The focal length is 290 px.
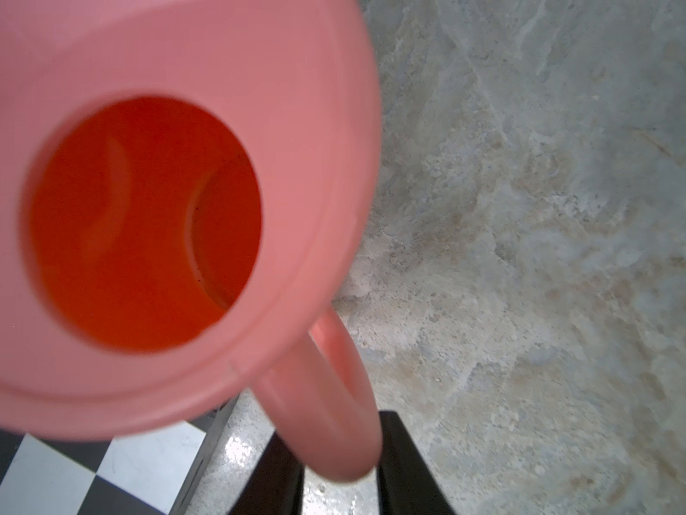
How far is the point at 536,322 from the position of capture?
0.16 m

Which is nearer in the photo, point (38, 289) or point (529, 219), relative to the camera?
point (38, 289)

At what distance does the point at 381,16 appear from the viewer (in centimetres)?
16.8

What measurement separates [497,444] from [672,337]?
0.354ft

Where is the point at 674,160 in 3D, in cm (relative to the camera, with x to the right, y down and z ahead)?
(18.1, -5.0, 16.1)

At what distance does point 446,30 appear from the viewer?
0.547ft

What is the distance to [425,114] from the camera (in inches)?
6.47

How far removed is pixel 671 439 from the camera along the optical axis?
15.3 cm

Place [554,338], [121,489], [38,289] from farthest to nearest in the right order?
[554,338], [121,489], [38,289]

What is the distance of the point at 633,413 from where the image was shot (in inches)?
6.06

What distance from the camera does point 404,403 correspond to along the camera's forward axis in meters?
0.16

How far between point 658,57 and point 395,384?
22.4cm

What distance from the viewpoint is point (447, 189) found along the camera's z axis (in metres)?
0.16

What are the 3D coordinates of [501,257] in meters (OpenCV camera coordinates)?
(0.087, 0.000, 0.159)

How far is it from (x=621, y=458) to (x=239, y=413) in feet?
0.67

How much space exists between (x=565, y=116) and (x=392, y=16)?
0.361 ft

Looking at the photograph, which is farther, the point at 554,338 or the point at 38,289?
the point at 554,338
